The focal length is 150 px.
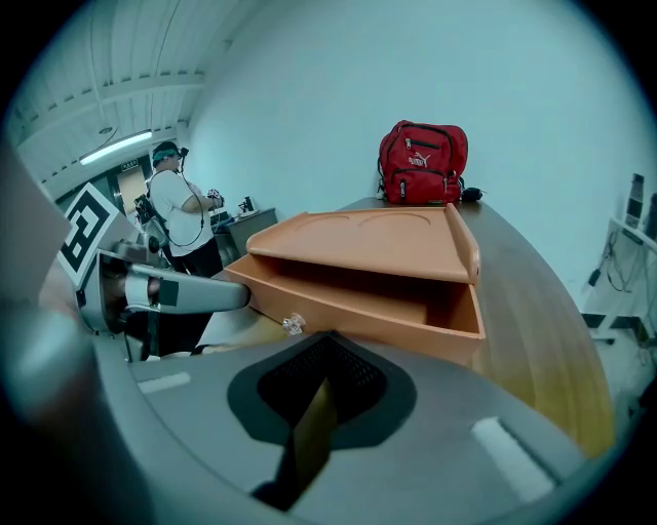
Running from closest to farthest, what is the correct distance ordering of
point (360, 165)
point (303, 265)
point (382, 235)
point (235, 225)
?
point (382, 235) → point (303, 265) → point (360, 165) → point (235, 225)

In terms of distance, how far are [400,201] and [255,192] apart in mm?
1367

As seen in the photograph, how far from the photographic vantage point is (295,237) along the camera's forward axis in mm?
178

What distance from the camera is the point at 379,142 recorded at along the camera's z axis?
666 mm

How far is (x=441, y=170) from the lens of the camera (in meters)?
0.441

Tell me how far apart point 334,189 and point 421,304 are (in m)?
0.942

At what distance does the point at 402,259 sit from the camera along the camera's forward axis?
11.4 centimetres

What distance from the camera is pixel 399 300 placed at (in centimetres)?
13.8

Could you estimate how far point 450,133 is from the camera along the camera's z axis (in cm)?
37.5

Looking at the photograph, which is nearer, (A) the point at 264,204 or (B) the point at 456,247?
(B) the point at 456,247

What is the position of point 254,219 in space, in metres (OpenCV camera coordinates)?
(-0.637, -0.323, 1.210)

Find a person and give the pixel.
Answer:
(181,221)

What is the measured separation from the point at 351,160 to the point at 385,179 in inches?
12.07

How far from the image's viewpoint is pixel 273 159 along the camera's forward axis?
3.520 feet

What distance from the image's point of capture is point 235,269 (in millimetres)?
169

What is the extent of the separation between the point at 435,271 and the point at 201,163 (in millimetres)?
3089

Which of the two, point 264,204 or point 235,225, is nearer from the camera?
point 235,225

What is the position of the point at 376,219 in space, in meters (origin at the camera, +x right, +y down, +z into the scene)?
(0.056, -0.046, 0.180)
